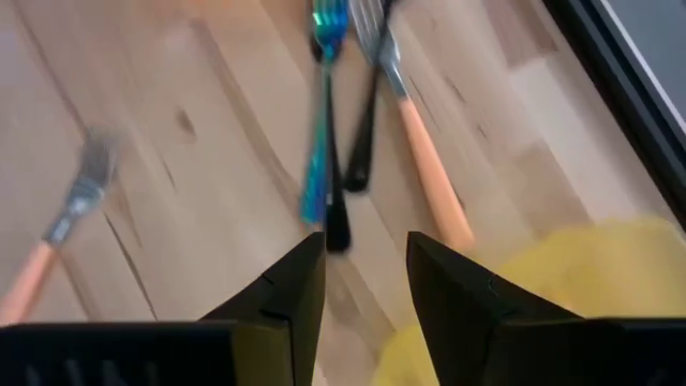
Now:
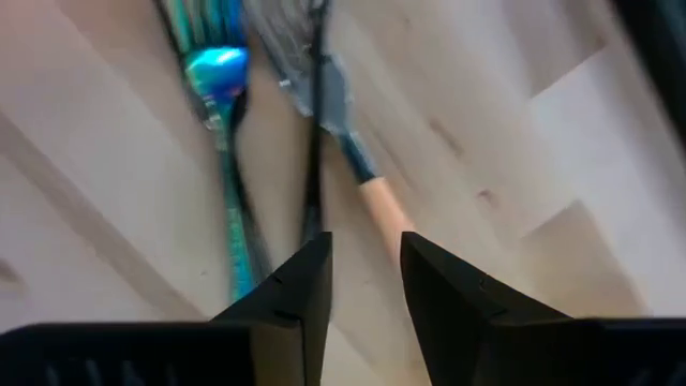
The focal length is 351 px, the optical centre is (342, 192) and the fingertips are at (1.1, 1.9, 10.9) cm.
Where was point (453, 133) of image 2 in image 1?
[459, 88]
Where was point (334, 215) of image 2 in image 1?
[380, 124]
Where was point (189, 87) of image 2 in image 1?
[312, 35]
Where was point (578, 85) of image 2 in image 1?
[540, 70]
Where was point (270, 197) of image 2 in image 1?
[345, 103]
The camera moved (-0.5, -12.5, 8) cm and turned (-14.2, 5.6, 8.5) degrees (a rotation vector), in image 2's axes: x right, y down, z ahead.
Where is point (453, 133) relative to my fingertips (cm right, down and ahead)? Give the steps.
Same point in image 1: (459, 88)
Lens distortion: small
Corrected for the turn = (459, 88) rotated by (14.2, -5.6, -8.5) degrees = (409, -28)
Shift in y = -28 - 133 = -161 px
Pixels from centre = -28 - 192 = -220 px
Depth = (focal length · move down - pixels from centre · move ahead) / shift = (351 · (-12.5) - (-220) · 8) / (-161) = (-4387.5 - (-1760)) / (-161) = -2627.5 / (-161) = 16.3 cm
Right of the camera = (x - centre x) · depth / focal length = (453 - 342) · 16.3 / 351 = 5.2 cm
Down from the camera = (y - centre y) · depth / focal length = (133 - 192) · 16.3 / 351 = -2.7 cm
From the fingertips = (right, down, depth) - fingertips = (5.2, -2.7, 16.3) - (1.1, 1.9, 10.9) = (4.1, -4.6, 5.4) cm
Between the fingers? no
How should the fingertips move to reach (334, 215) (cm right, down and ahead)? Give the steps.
Same point in image 1: (380, 124)
Lens distortion: small
Corrected for the turn = (380, 124) rotated by (14.2, -5.6, -8.5) degrees = (329, 25)
Shift in y = 25 - 215 = -190 px
Pixels from centre = 25 - 192 = -167 px
Depth = (focal length · move down - pixels from centre · move ahead) / shift = (351 · (-12.5) - (-167) · 8) / (-190) = (-4387.5 - (-1336)) / (-190) = -3051.5 / (-190) = 16.1 cm
Right of the camera = (x - centre x) · depth / focal length = (334 - 342) · 16.1 / 351 = -0.4 cm
Down from the camera = (y - centre y) · depth / focal length = (215 - 192) · 16.1 / 351 = 1.1 cm
From the fingertips = (right, down, depth) - fingertips = (-0.4, 1.1, 16.1) - (1.1, 1.9, 10.9) = (-1.5, -0.8, 5.2) cm
Between the fingers? no
